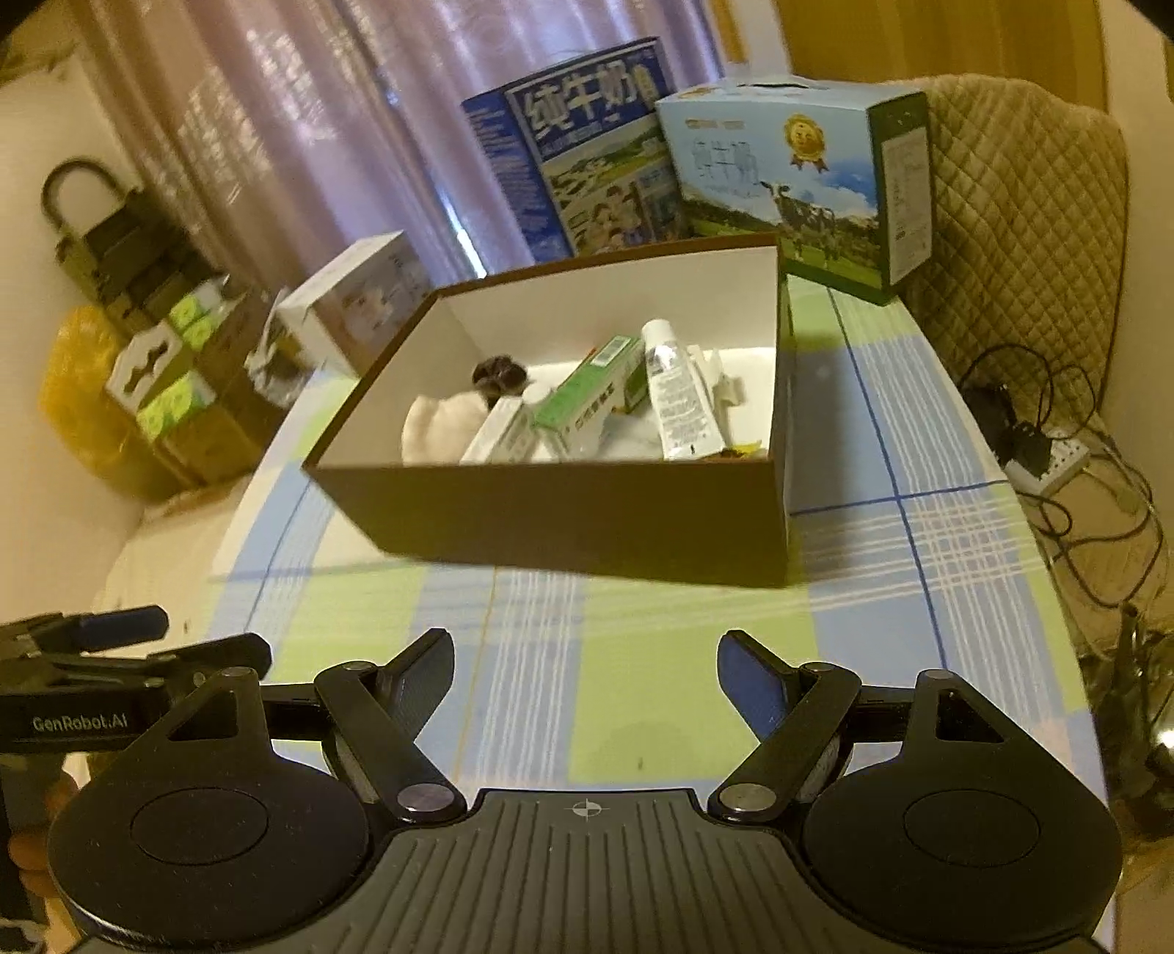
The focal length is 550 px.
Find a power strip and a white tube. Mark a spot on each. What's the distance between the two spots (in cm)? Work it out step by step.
Power strip: at (1050, 456), depth ~ 57.1 cm
White tube: at (676, 393), depth ~ 41.8 cm
Difference in the image plane ~ 58.8 cm
Depth difference = 57.1 - 41.8 = 15.3 cm
Straight-line distance = sqrt(difference in the image plane**2 + depth difference**2) = sqrt(58.8**2 + 15.3**2) = 60.8 cm
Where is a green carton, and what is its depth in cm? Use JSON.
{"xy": [588, 393], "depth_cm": 42.1}
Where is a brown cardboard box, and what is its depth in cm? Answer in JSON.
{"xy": [573, 514], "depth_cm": 32.2}
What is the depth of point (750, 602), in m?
0.331
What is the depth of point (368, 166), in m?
1.313
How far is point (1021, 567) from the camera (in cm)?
26.9
